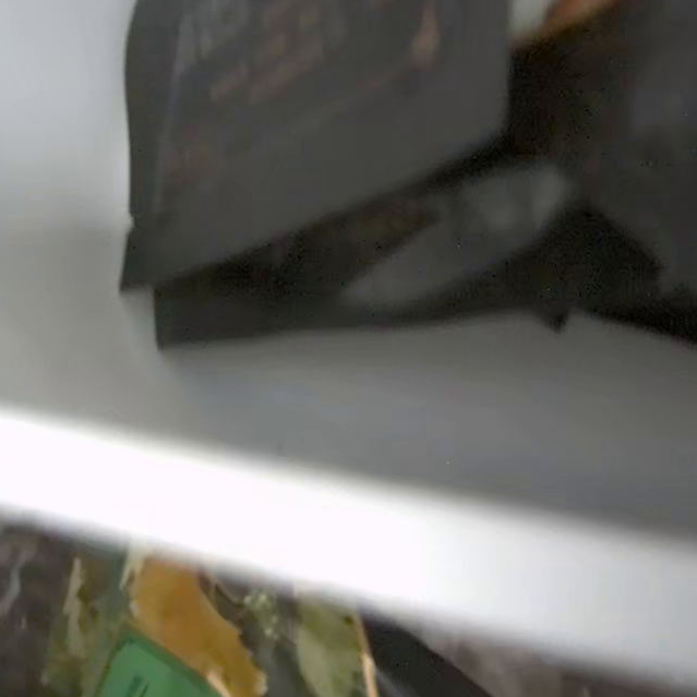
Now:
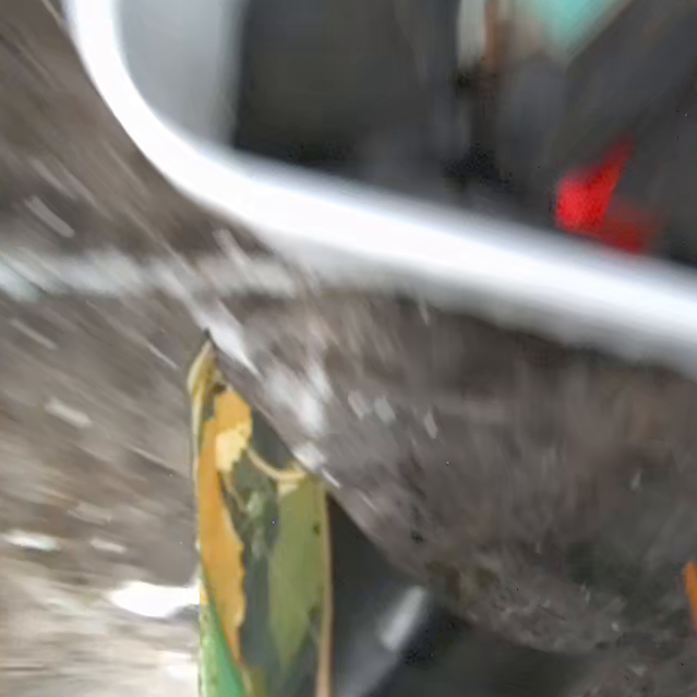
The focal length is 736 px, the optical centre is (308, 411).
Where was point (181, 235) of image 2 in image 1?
hidden
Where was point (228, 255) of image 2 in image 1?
hidden
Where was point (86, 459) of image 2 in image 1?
out of view
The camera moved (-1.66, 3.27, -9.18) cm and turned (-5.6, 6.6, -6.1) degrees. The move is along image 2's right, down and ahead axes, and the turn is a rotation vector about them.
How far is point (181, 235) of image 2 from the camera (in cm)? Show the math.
Same point in image 1: hidden, so can't triangulate
Depth by eye ≈ 20.7 cm
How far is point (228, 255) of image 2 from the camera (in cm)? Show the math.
Same point in image 1: hidden, so can't triangulate
Depth by eye ≈ 20.4 cm
